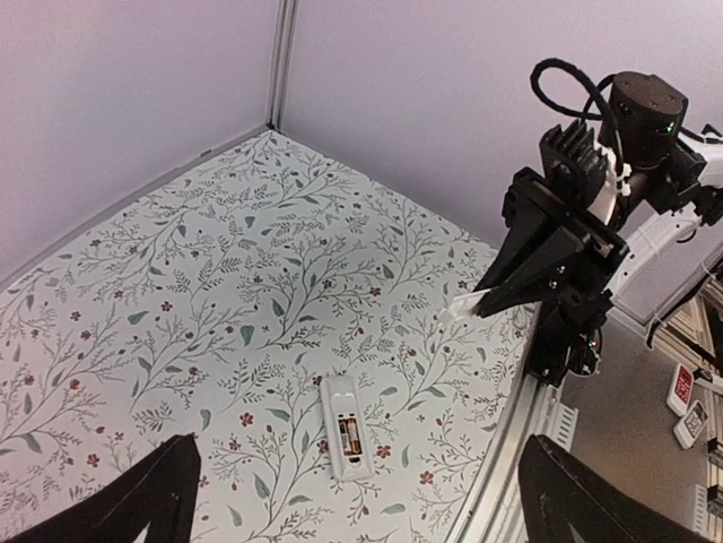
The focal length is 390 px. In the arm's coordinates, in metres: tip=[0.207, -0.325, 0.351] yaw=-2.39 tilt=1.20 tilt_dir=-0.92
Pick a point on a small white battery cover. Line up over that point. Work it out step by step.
Small white battery cover: at (353, 463)
Spot straight below the gripper: (279, 533)
Gap right in the picture ≈ 0.075 m
Gap up in the picture ≈ 0.086 m
Picture right, in the arm's axes = (cos(yaw), sin(yaw)) = (cos(-2.39), sin(-2.39)) = (-0.731, -0.683)
Picture up, in the arm's axes = (-sin(yaw), cos(yaw)) = (0.683, -0.731)
Move = gap right × picture right + gap up × picture up = 0.075 × (-0.731, -0.683) + 0.086 × (0.683, -0.731) = (0.004, -0.114) m
Goal = tip + move = (0.207, -0.325) + (0.004, -0.114) = (0.211, -0.439) m
Distance to move = √(0.004² + (-0.114)²) = 0.114 m
Lined up to begin with (within 0.02 m)? 0.114 ≥ 0.02, so no
